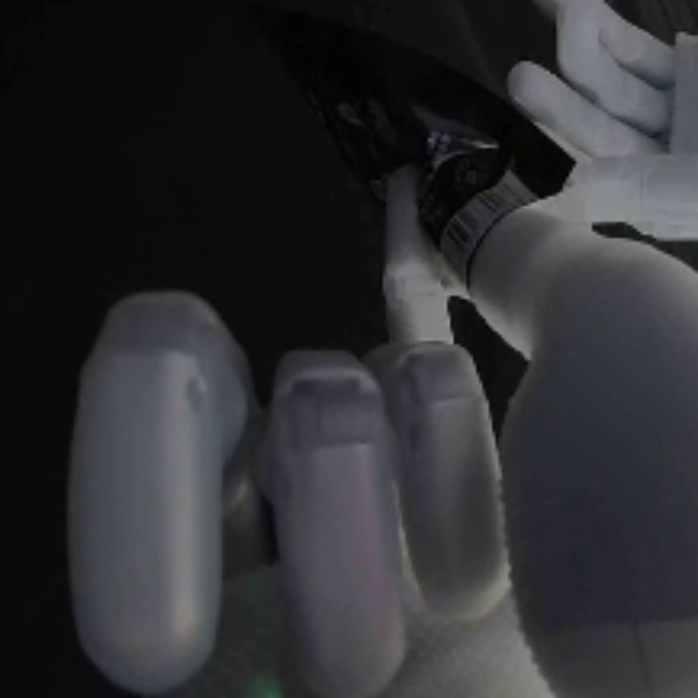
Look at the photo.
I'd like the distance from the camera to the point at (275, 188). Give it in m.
Around 0.546 m.

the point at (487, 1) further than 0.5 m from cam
Yes.

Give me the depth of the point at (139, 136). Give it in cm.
Around 47.0 cm.

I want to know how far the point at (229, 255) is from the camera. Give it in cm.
Around 51.8 cm.

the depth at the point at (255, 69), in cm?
Around 53.1 cm.

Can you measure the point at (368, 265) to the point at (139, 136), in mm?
Around 320 mm.

